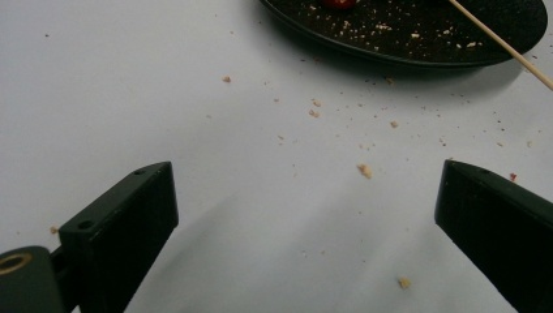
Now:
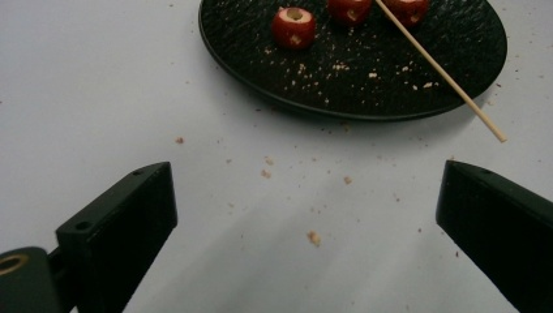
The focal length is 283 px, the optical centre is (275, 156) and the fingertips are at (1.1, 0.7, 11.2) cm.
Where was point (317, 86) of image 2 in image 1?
[364, 39]
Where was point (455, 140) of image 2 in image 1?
[496, 99]
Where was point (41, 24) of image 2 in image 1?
out of view
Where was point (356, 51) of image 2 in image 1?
[397, 16]
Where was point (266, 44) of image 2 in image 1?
[311, 2]
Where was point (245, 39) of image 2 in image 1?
out of view
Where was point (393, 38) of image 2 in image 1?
[431, 8]
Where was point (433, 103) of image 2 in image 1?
[480, 57]
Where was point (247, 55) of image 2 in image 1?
[294, 7]
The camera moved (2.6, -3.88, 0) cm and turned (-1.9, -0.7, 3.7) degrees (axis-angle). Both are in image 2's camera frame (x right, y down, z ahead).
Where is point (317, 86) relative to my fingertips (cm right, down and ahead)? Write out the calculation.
Same point in image 1: (364, 39)
Lens distortion: small
Corrected for the turn = (364, 39) rotated by (1.9, 0.7, -3.7) degrees = (361, 22)
Shift in y = 22 - 86 = -64 px
Pixels from centre = 22 - 156 = -134 px
Depth = (focal length * move down - pixels from centre * move ahead) / shift = (283 * (-3.88) - (-134) * 0) / (-64) = (-1098.04 - 0) / (-64) = -1098.04 / (-64) = 17.2 cm
Right of the camera = (x - centre x) * depth / focal length = (317 - 275) * 17.2 / 283 = 2.6 cm
Down from the camera = (y - centre y) * depth / focal length = (86 - 156) * 17.2 / 283 = -4.3 cm
From the fingertips = (right, down, depth) - fingertips = (2.6, -4.3, 17.2) - (1.1, 0.7, 11.2) = (1.5, -5.0, 6.0) cm
Is that point where the fingertips would close? no
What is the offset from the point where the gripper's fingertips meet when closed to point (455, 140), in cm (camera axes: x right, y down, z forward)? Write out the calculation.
Same point in image 1: (496, 99)
Lens distortion: small
Corrected for the turn = (496, 99) rotated by (1.9, 0.7, -3.7) degrees = (499, 74)
Shift in y = 74 - 140 = -66 px
Pixels from centre = 74 - 156 = -82 px
Depth = (focal length * move down - pixels from centre * move ahead) / shift = (283 * (-3.88) - (-82) * 0) / (-66) = (-1098.04 - 0) / (-66) = -1098.04 / (-66) = 16.6 cm
Right of the camera = (x - centre x) * depth / focal length = (455 - 275) * 16.6 / 283 = 10.6 cm
Down from the camera = (y - centre y) * depth / focal length = (140 - 156) * 16.6 / 283 = -0.9 cm
From the fingertips = (right, down, depth) - fingertips = (10.6, -0.9, 16.6) - (1.1, 0.7, 11.2) = (9.5, -1.6, 5.4) cm
Is that point where the fingertips would close? no
